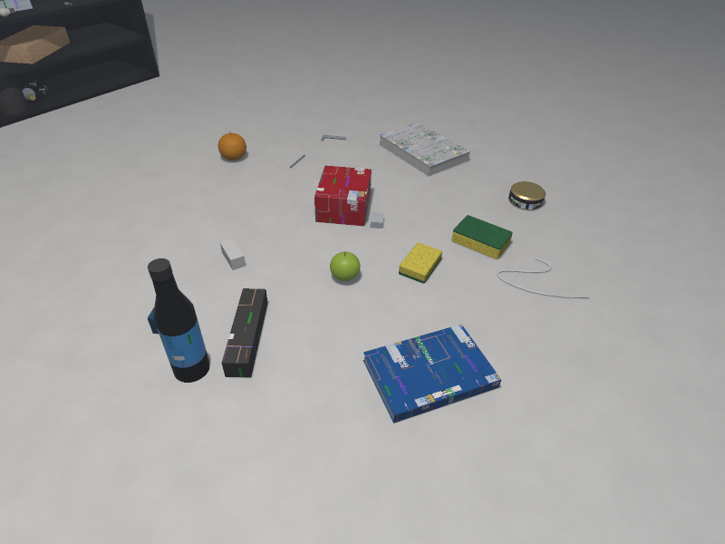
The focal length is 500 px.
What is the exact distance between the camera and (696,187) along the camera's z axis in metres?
1.340

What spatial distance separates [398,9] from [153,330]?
2318mm

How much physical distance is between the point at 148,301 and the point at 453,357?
23.18 inches

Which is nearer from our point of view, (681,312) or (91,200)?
(681,312)

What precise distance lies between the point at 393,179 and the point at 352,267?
1.397ft

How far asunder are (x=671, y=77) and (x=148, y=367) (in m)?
2.126

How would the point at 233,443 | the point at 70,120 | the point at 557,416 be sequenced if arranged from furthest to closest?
the point at 70,120 → the point at 557,416 → the point at 233,443

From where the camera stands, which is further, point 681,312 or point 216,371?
point 681,312

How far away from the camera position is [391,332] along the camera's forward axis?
926 millimetres

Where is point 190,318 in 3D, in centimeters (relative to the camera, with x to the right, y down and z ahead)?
(-25.9, 7.1, 75.8)

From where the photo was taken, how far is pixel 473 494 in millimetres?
702

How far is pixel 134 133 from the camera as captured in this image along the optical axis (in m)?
1.494

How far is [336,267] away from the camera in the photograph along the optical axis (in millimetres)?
993

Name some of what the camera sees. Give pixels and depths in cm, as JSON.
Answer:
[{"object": "sponge", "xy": [420, 262], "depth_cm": 103.8}, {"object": "box", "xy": [245, 334], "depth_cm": 86.3}, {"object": "can", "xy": [526, 195], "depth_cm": 122.4}]

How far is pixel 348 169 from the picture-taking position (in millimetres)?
1227

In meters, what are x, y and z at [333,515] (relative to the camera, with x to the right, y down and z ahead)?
(-0.040, 0.328, 0.676)

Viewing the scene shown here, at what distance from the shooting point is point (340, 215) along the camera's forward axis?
1159 mm

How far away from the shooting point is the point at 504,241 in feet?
3.562
